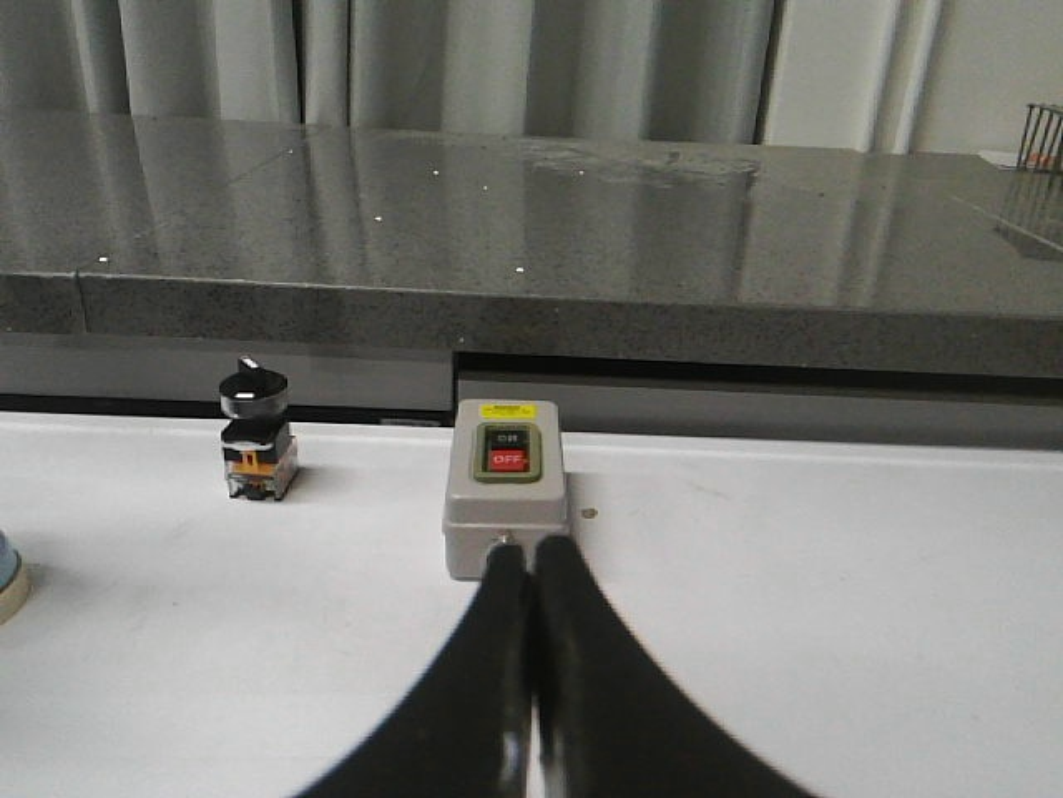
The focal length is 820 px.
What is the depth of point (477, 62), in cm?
107.5
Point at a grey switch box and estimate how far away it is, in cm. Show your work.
Pixel: (507, 497)
Edges: (447, 489), (565, 489)
Span in pixels = 565 - 447 = 118 px
Real span ≈ 5.6 cm
Distance from the camera = focal length * real span / span in pixels = 820 * 5.6 / 118 = 38.9 cm
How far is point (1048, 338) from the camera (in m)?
0.497
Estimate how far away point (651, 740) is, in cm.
6.7
